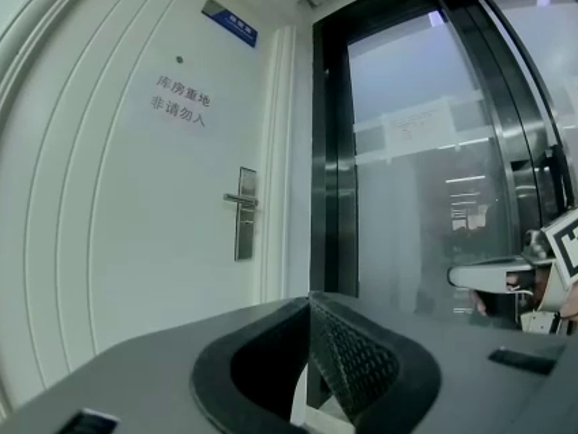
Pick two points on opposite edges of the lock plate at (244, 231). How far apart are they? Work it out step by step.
Physical size ≈ 33.7 cm
Edges: (243, 260), (247, 168)
Size in the image = √((247 - 243)² + (260 - 168)²) = 92 px
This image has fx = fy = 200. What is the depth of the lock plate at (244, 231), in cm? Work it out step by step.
Depth = focal length × physical size / size in the image = 200 × 33.7 / 92 = 73.3 cm
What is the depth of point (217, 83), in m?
0.684
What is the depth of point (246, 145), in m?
0.771
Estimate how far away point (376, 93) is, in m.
1.025
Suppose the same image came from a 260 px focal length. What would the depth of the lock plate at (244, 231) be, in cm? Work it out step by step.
Depth = focal length × physical size / size in the image = 260 × 33.7 / 92 = 95.2 cm
